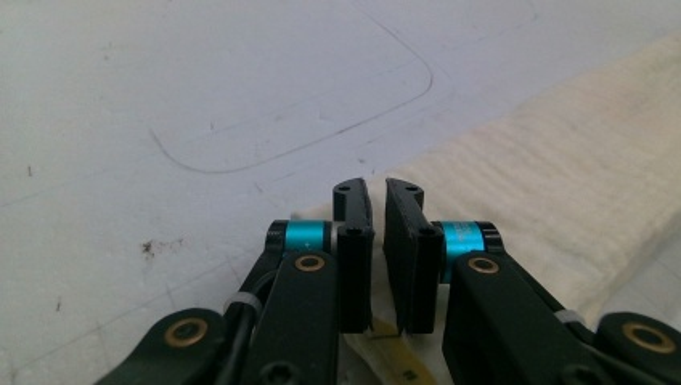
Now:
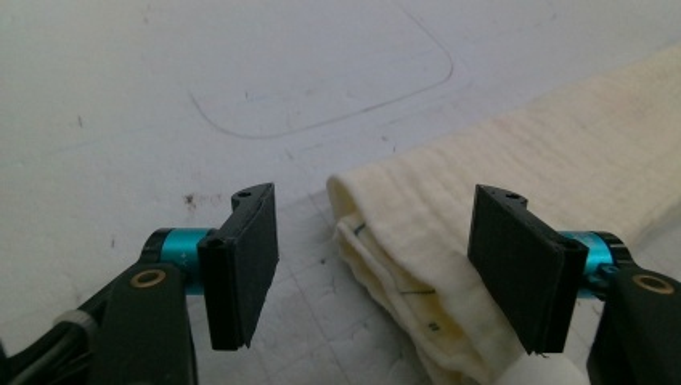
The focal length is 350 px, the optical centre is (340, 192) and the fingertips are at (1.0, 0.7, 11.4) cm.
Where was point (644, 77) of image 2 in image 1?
[638, 70]
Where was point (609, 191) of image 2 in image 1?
[603, 201]
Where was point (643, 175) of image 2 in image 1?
[641, 179]
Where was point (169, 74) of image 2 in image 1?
[129, 112]
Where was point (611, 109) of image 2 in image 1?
[603, 107]
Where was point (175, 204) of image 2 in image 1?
[132, 254]
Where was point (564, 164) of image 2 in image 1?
[552, 173]
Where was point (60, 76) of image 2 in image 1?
[10, 124]
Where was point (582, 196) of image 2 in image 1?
[572, 208]
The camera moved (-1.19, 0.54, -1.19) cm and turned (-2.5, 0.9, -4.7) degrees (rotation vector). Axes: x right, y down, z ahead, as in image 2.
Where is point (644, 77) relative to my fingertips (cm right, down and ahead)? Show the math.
Same point in image 1: (638, 70)
Lens distortion: small
Corrected for the turn = (638, 70) rotated by (2.5, -0.9, 4.7) degrees = (642, 79)
Disparity in x = 642 - 644 = -2 px, too small to triangulate
Estimated depth ≈ 19.0 cm
Right of the camera ≈ 16.7 cm
Down from the camera ≈ -6.3 cm
From the fingertips = (right, down, depth) - fingertips = (16.7, -6.3, 19.0) - (1.0, 0.7, 11.4) = (15.7, -7.0, 7.6) cm
Between the fingers? no
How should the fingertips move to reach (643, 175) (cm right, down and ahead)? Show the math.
Same point in image 1: (641, 179)
Lens distortion: small
Corrected for the turn = (641, 179) rotated by (2.5, -0.9, 4.7) degrees = (633, 188)
Disparity in y = 188 - 175 = 13 px
Pixels from centre = 188 - 192 = -4 px
Depth = (focal length * move down - pixels from centre * move ahead) / disparity = (350 * 0.54 - (-4) * (-1.19)) / 13 = (189 - 4.76) / 13 = 184.24 / 13 = 14.2 cm
Right of the camera = (x - centre x) * depth / focal length = (643 - 340) * 14.2 / 350 = 12.3 cm
Down from the camera = (y - centre y) * depth / focal length = (175 - 192) * 14.2 / 350 = -0.7 cm
From the fingertips = (right, down, depth) - fingertips = (12.3, -0.7, 14.2) - (1.0, 0.7, 11.4) = (11.3, -1.4, 2.8) cm
Between the fingers? no
